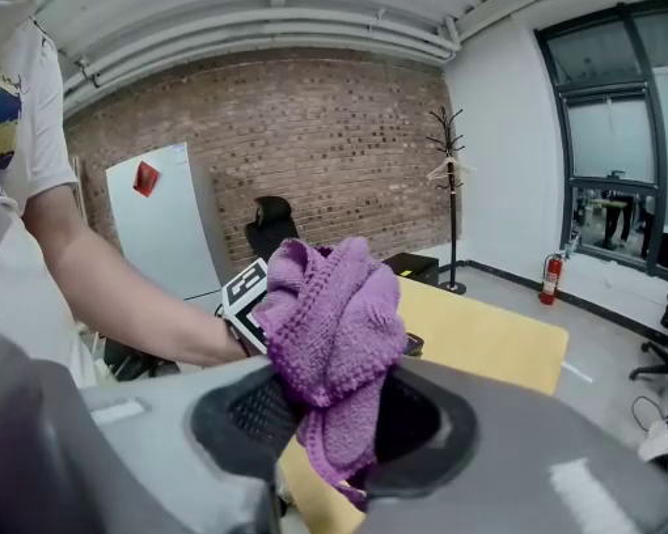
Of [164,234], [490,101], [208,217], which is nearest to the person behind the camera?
[164,234]

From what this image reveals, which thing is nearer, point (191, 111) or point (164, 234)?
point (164, 234)

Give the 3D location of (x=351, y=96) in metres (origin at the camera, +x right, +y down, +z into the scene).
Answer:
(0.161, -1.582, 1.457)

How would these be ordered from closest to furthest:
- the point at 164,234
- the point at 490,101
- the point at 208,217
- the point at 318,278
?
the point at 318,278 → the point at 164,234 → the point at 208,217 → the point at 490,101

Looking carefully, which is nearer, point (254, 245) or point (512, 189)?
point (254, 245)

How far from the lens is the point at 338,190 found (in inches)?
67.31

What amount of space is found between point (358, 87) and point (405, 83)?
594 millimetres

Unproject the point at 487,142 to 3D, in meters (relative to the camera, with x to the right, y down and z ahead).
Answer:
(1.659, -1.323, 1.552)

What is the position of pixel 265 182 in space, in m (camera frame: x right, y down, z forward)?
(-0.579, -0.702, 1.515)

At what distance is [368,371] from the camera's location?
7.3 centimetres

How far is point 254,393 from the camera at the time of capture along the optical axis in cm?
7.1

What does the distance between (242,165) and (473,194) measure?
2484mm

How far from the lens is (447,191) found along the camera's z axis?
6.705 feet

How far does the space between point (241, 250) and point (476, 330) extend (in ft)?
5.58

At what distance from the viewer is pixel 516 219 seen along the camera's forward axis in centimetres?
155.5

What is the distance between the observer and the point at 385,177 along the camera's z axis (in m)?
1.79

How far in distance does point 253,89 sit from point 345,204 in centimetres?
131.7

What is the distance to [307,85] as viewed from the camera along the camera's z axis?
1.33 m

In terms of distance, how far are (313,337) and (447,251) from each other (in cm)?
265.5

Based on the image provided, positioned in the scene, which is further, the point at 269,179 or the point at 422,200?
the point at 422,200

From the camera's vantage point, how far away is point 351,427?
7.1 cm

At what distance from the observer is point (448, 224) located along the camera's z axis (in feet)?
7.16
